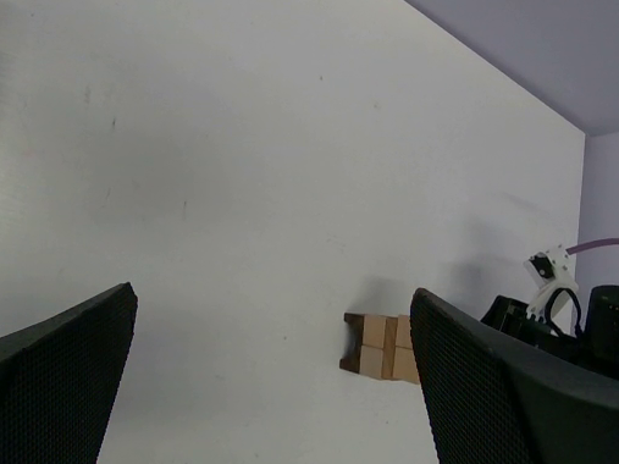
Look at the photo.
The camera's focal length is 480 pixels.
Which is closer: the spot at pixel (x=308, y=263), the spot at pixel (x=93, y=305)?
(A) the spot at pixel (x=93, y=305)
(B) the spot at pixel (x=308, y=263)
-> A
Please report the distance between the lens and the spot at pixel (x=233, y=337).
(A) 43.2 centimetres
(B) 71.6 centimetres
-> A
Less than 100 centimetres between the lens and the spot at pixel (x=197, y=393)?
(A) Yes
(B) No
-> A
The spot at pixel (x=204, y=462) is how far from the camera?
(A) 41.2 centimetres
(B) 73.4 centimetres
-> A
How far away does the spot at pixel (x=241, y=408) sit from the point where this was shot?
(A) 43.5 centimetres
(B) 69.7 centimetres
(C) 111.6 centimetres
-> A
The spot at pixel (x=447, y=459) — depth?
(A) 11.3 centimetres
(B) 6.1 centimetres
-> A
The spot at pixel (x=204, y=462) and the spot at pixel (x=241, y=408): distance?
(A) 5.5 centimetres
(B) 11.7 centimetres
-> A
